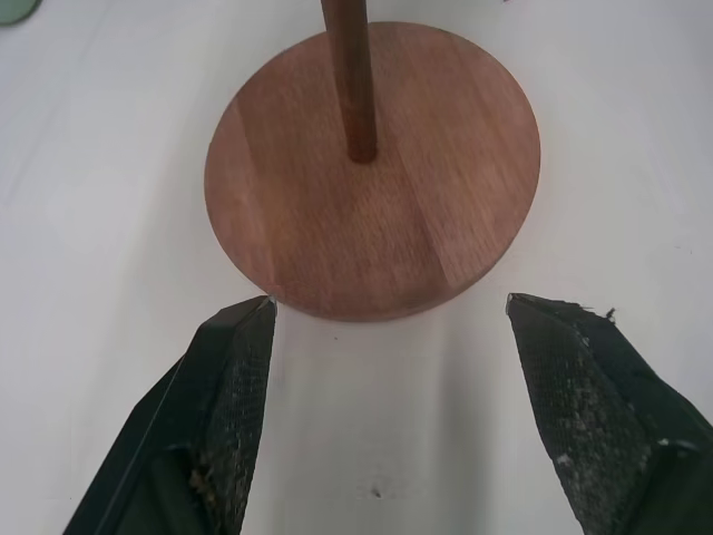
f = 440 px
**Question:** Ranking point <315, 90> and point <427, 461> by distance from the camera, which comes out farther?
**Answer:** Point <315, 90>

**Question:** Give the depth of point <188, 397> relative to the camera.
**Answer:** 6.5 cm

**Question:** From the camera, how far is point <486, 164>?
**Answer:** 17.3 cm

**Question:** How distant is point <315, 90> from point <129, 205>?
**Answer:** 10.5 cm

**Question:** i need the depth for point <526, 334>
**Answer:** 9.5 cm

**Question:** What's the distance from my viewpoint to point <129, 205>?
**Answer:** 21.1 cm

